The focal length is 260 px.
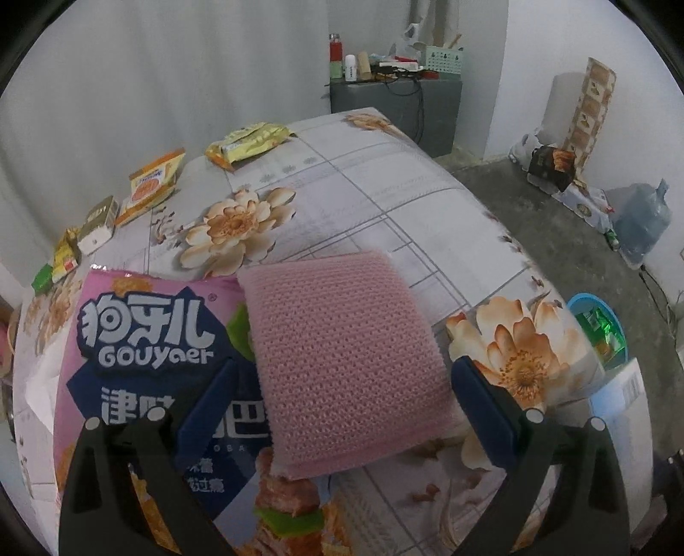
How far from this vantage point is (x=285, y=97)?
0.726 meters

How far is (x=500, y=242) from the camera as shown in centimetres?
17.8

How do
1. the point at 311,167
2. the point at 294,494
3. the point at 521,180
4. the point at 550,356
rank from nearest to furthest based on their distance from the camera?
the point at 294,494
the point at 550,356
the point at 311,167
the point at 521,180

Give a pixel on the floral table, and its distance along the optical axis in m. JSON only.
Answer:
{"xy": [385, 180], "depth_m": 0.228}

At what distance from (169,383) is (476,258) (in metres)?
0.202

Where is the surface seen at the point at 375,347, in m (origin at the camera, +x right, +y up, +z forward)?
(0.013, -0.024, 0.103)

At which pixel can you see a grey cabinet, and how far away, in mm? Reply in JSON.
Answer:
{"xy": [398, 101], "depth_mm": 767}

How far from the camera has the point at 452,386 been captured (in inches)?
3.92

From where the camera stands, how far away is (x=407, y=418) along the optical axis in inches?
3.64

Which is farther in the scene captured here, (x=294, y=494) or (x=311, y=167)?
(x=311, y=167)

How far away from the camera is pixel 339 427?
8.6 cm

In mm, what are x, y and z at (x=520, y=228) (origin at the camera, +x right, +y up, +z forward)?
(690, 228, 830)

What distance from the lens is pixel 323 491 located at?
93 mm

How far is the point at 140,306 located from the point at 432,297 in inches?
6.69

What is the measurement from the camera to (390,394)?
0.095 m

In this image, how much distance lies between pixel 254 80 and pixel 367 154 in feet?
2.384

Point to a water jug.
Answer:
(641, 223)

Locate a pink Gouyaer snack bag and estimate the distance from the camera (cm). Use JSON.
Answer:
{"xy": [141, 342], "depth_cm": 9.7}

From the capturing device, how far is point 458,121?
103.7 cm

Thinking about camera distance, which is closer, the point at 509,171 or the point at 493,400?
the point at 493,400

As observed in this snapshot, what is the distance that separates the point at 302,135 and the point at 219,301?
268mm
